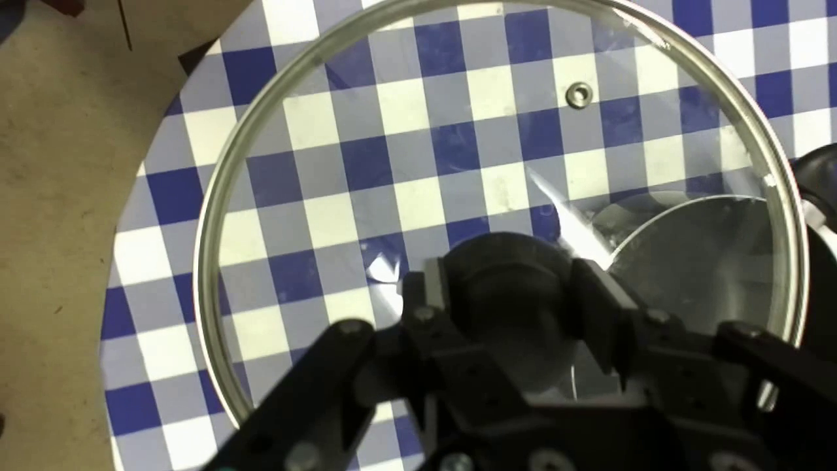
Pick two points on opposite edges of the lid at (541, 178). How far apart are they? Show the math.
Physical size ≈ 24.6 cm
Edges: (199, 228), (778, 144)
Size in pixels = √((778 − 199)² + (228 − 144)²) = 585 px
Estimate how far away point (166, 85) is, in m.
1.106
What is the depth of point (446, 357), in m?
0.101
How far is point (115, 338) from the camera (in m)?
0.422
